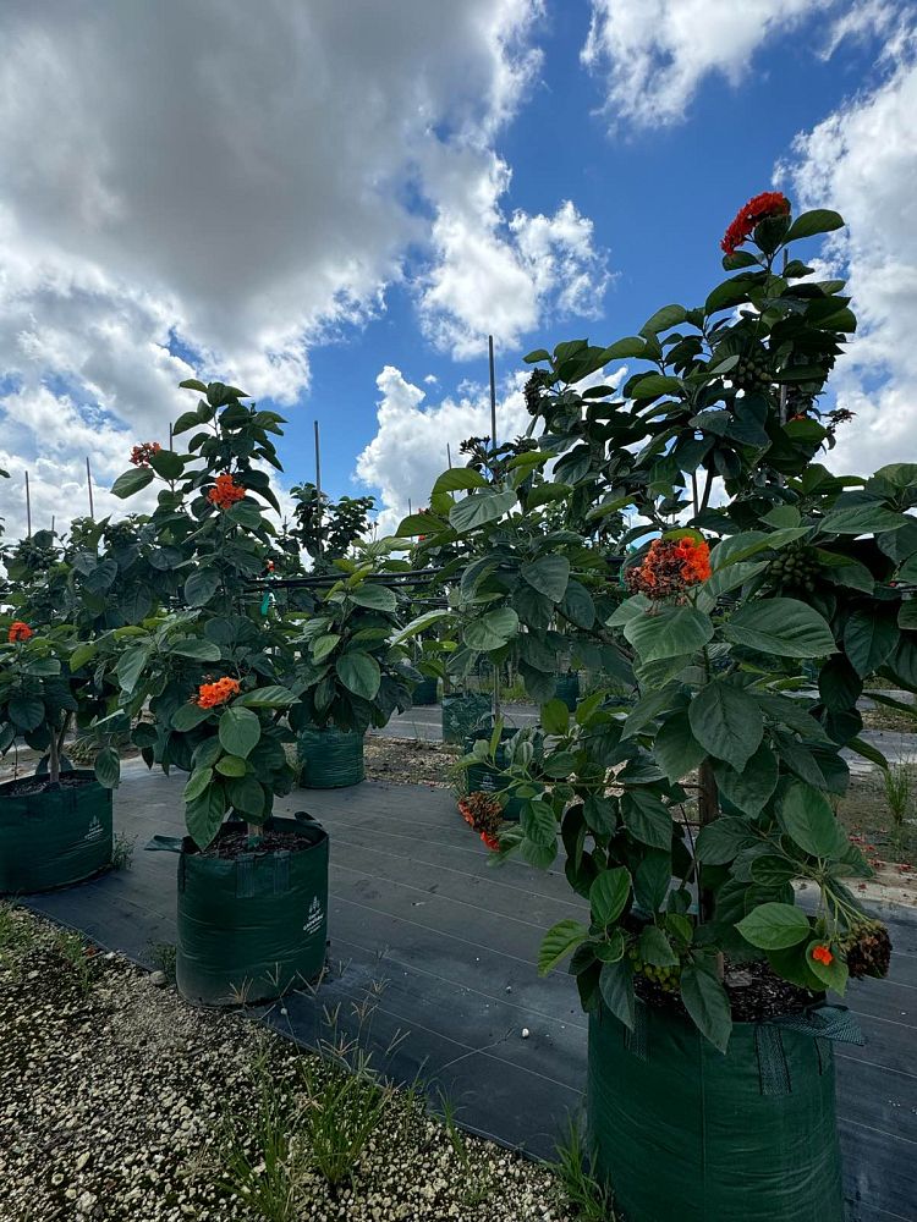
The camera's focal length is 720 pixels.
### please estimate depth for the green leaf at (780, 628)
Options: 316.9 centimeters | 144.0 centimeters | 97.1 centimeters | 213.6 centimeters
97.1 centimeters

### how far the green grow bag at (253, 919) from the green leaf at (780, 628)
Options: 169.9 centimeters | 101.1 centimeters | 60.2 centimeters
169.9 centimeters

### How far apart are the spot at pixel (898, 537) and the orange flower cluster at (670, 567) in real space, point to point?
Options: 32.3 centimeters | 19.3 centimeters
32.3 centimeters

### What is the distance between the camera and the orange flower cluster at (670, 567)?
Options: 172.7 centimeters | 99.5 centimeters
99.5 centimeters

